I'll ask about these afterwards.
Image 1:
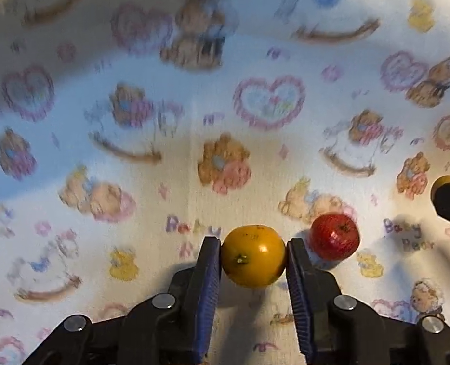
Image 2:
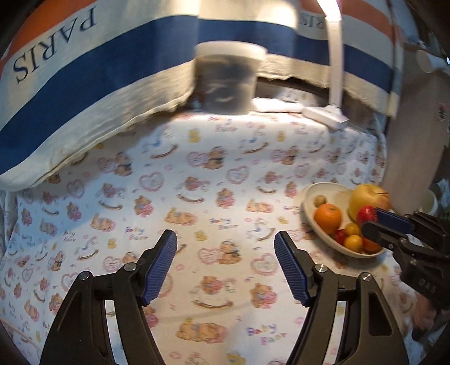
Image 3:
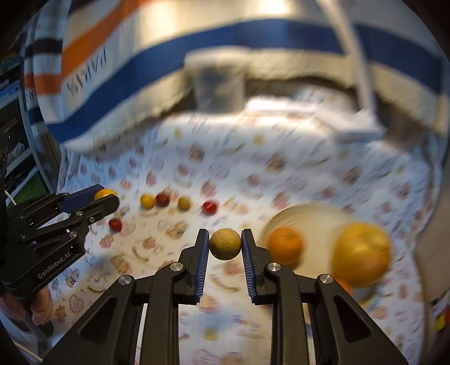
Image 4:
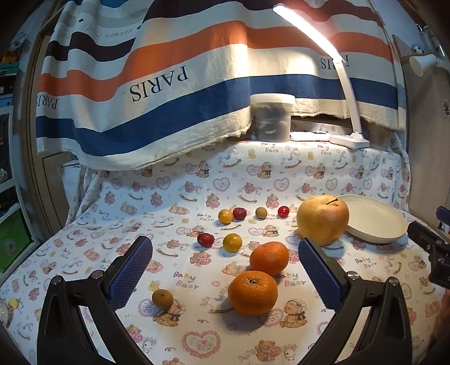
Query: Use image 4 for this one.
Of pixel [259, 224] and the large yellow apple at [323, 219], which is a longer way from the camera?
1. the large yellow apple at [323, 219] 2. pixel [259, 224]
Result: 2
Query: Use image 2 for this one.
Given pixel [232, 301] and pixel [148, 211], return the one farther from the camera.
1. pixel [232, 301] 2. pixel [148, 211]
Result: 2
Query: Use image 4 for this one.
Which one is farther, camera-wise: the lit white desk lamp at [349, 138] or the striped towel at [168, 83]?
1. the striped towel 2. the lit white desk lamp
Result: 2
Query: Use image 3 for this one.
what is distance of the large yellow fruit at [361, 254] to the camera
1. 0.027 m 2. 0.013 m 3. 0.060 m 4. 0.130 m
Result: 4
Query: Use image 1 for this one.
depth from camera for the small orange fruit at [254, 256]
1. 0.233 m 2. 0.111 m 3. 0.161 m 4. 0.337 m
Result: 2
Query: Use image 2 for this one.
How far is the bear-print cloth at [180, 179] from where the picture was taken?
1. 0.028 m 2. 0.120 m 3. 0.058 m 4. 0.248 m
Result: 4
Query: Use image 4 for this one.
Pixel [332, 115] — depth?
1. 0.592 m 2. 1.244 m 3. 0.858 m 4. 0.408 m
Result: 4
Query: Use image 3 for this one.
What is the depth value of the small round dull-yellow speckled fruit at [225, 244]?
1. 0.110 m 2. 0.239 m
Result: 1
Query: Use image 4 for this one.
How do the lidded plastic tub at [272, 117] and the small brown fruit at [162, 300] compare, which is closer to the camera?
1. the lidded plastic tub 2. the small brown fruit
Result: 2
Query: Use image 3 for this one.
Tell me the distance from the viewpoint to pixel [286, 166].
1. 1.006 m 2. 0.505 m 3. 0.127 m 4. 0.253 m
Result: 4
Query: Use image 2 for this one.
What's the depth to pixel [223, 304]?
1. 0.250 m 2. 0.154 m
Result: 2
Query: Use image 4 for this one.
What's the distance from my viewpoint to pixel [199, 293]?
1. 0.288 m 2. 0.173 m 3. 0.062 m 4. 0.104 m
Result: 2
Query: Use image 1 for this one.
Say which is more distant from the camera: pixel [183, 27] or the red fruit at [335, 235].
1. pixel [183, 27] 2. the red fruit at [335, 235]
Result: 2
